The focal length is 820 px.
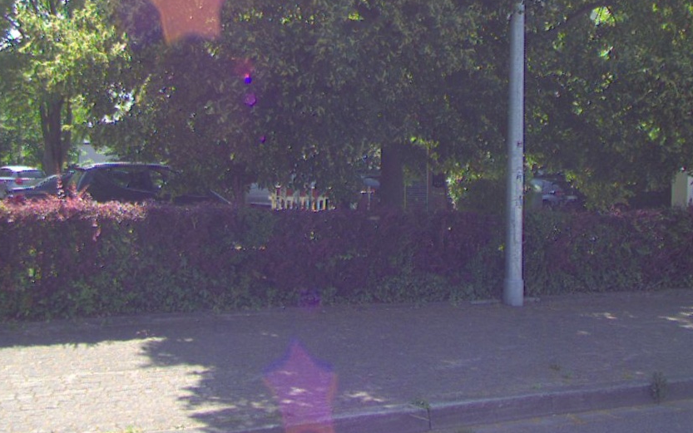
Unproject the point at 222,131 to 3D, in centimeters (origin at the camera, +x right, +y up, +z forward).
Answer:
(-146, 95, 945)

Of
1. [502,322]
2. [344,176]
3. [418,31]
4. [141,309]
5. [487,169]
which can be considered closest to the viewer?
[141,309]

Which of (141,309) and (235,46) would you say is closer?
(141,309)

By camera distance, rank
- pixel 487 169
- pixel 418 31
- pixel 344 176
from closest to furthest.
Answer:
pixel 418 31
pixel 344 176
pixel 487 169

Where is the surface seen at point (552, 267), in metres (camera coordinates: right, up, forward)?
(2.43, -0.57, 10.04)

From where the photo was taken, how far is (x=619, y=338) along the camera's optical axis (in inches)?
298

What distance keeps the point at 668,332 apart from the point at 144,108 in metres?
6.20

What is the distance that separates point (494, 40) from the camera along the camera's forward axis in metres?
10.3

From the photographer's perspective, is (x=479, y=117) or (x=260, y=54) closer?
(x=260, y=54)

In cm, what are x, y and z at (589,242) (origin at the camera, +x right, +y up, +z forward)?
(294, -29, 1032)

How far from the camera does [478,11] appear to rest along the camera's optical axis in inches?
347

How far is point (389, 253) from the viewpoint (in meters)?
8.83

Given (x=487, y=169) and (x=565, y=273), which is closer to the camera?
(x=565, y=273)

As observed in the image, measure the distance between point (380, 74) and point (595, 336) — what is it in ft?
10.8

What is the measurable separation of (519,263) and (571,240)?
820mm

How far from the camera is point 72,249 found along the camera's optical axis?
7.19m

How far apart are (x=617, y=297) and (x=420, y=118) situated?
2.99 meters

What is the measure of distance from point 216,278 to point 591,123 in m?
7.66

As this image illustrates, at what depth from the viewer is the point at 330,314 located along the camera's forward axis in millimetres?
7975

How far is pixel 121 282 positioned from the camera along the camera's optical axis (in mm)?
7447

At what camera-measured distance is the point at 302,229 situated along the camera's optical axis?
8268 mm

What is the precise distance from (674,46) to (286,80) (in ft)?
16.9

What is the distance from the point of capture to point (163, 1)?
8.46 metres
